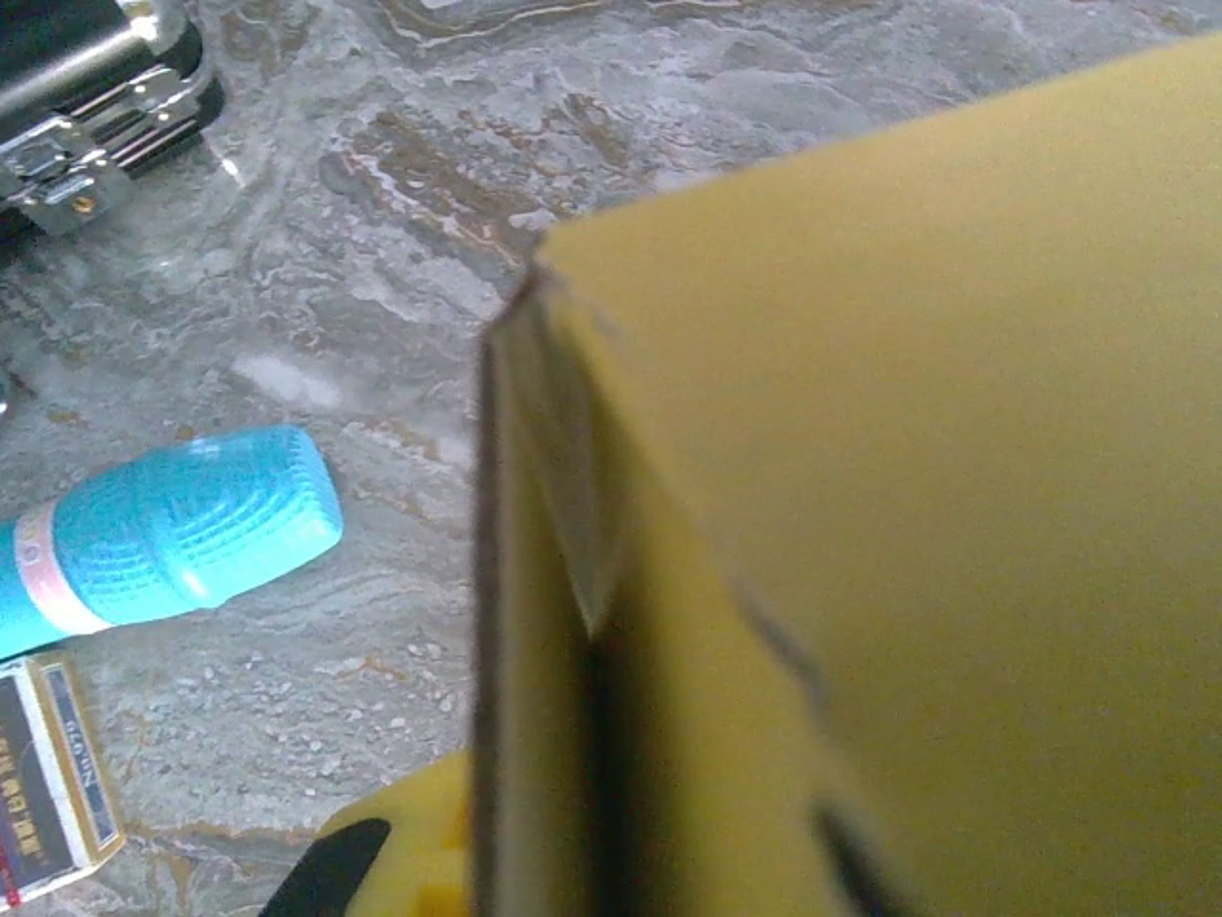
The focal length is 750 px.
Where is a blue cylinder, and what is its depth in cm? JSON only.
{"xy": [163, 533], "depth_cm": 18.4}
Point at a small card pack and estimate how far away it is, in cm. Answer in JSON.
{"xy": [46, 774], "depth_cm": 19.4}
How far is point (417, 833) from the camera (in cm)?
6.1
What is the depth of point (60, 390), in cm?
22.2
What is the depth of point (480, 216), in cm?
25.5
